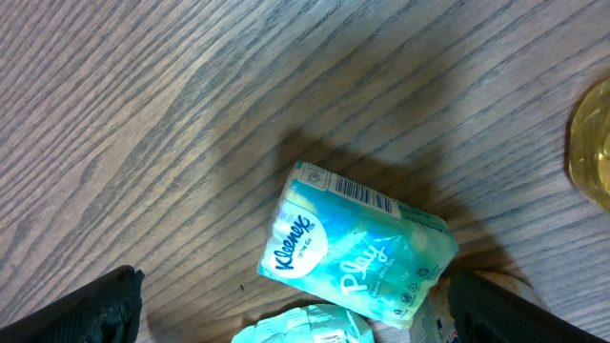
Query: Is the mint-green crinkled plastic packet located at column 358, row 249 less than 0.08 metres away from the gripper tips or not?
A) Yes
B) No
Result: A
